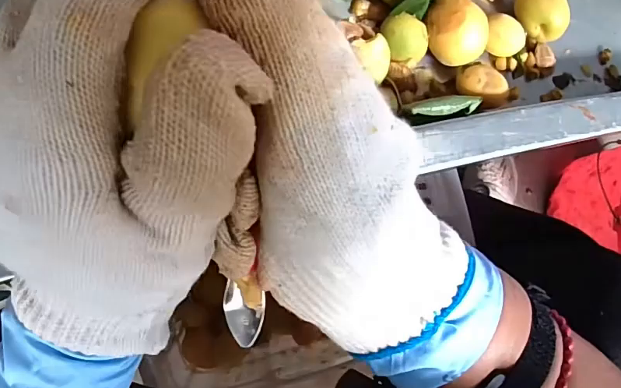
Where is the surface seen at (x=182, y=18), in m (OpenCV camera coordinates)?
(-0.030, -0.045, 0.113)

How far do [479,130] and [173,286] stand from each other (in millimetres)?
208

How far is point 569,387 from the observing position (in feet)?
0.568

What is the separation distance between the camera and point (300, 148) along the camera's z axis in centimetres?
12.4

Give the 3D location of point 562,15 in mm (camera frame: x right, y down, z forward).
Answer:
(196, -138, 309)

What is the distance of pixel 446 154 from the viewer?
10.67 inches

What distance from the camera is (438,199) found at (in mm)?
495

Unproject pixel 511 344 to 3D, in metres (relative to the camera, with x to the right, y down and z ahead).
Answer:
(0.078, 0.052, 0.164)

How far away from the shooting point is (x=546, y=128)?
281mm

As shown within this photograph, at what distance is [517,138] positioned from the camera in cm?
27.8

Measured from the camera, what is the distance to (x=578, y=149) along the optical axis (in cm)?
83.3

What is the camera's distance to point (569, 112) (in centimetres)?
28.6

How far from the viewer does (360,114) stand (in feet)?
0.409
